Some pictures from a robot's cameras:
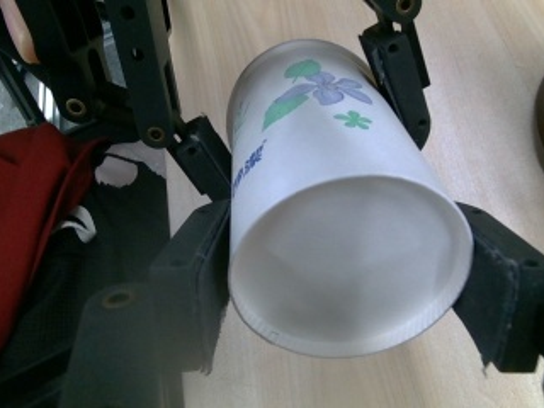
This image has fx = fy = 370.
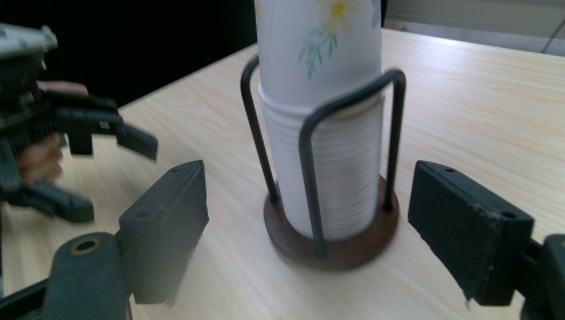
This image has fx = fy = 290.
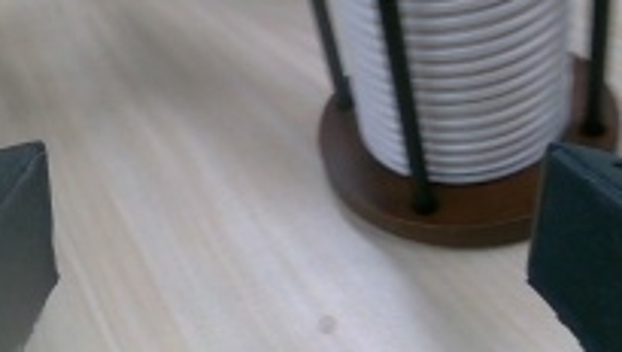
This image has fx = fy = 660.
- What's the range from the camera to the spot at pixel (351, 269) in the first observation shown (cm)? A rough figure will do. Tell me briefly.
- Somewhere near 7 centimetres.
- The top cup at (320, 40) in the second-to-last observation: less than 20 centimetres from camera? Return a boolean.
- True
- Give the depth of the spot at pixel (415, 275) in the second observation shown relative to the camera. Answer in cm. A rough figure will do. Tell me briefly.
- About 19 centimetres from the camera.
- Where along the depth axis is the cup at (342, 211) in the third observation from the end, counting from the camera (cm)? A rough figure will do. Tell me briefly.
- 6 centimetres or so.
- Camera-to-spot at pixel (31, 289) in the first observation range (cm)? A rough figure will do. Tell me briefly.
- 25 centimetres from the camera.
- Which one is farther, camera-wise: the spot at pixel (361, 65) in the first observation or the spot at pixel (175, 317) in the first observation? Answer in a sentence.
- The spot at pixel (361, 65) in the first observation is the more distant one.
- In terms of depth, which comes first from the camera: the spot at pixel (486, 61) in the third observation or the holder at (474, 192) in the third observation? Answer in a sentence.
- Pretty sure it's the spot at pixel (486, 61) in the third observation.
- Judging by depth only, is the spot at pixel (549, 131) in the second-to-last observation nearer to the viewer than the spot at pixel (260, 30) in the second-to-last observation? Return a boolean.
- False
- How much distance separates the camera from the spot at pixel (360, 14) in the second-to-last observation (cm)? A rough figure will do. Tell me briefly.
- Approximately 12 centimetres.
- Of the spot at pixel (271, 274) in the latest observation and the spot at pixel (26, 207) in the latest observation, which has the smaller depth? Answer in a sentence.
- It looks like the spot at pixel (26, 207) in the latest observation is nearer.
